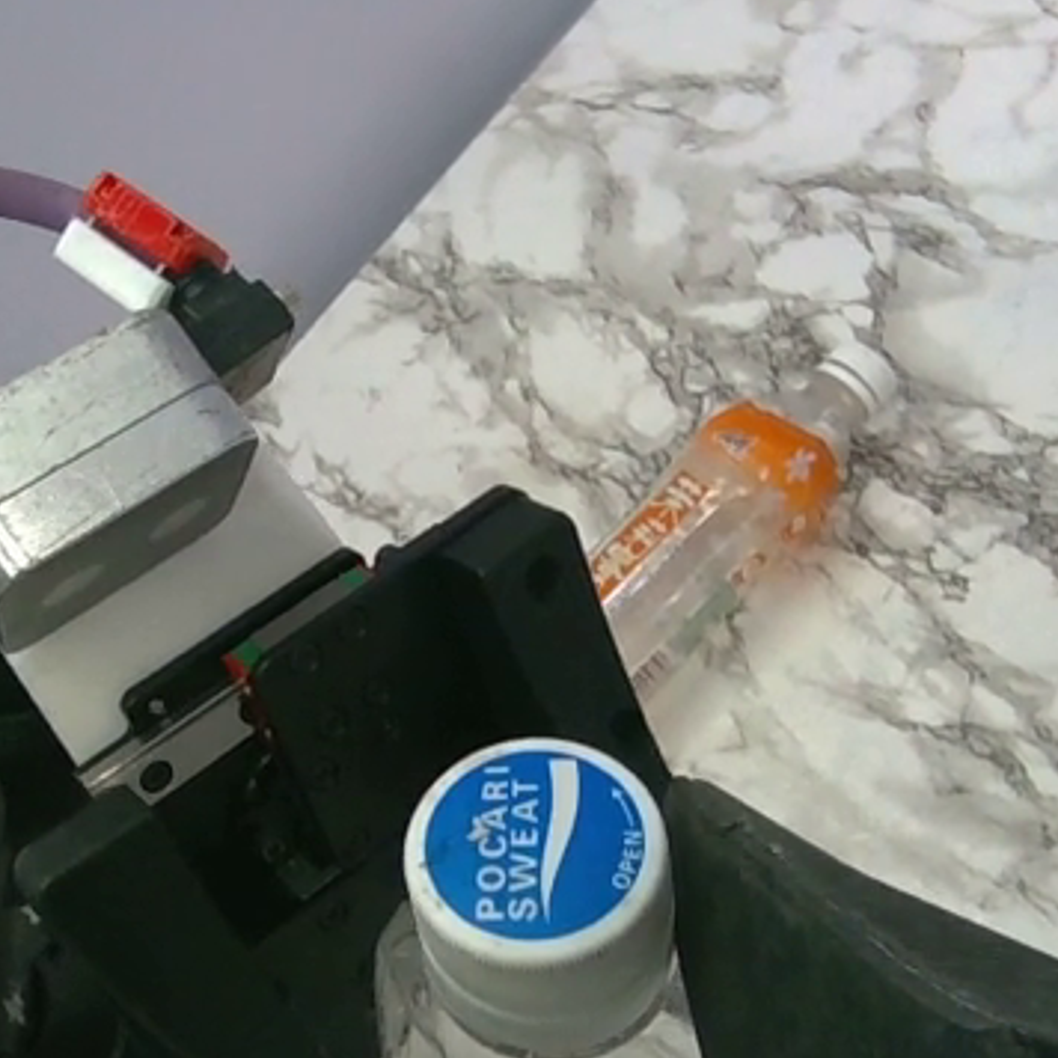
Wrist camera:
In a pixel editor, which arrow, right or left, would you hold to drag a marker placed on the bottle seen at (x=756, y=476) over to the cap seen at (x=536, y=875)?
left
If I put my fingers on the left side of the cap seen at (x=536, y=875), from the camera's view, are they between the cap seen at (x=536, y=875) and the bottle seen at (x=756, y=476)?
no
Would the bottle seen at (x=756, y=476) need a longer hook than the cap seen at (x=536, y=875) to pull it in to the camera?
yes
